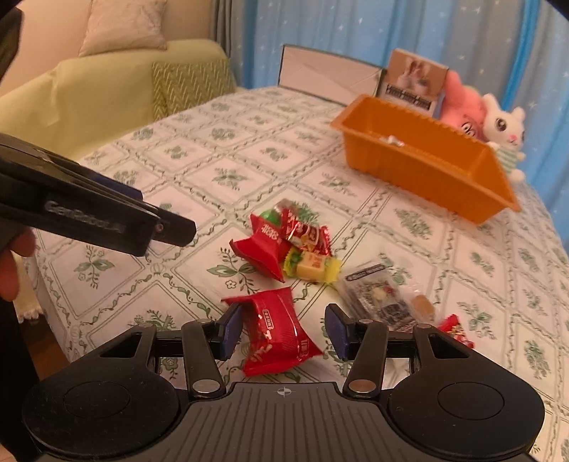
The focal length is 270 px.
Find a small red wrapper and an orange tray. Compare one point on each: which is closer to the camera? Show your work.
Small red wrapper: at (279, 345), depth: about 12.3 cm
Orange tray: at (471, 172), depth: about 38.9 cm
Depths: 12.3 < 38.9
Answer: small red wrapper
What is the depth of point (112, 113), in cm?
94.8
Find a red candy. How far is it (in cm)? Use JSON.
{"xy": [263, 249], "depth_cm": 18.9}
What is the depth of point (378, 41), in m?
0.700
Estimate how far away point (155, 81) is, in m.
0.999
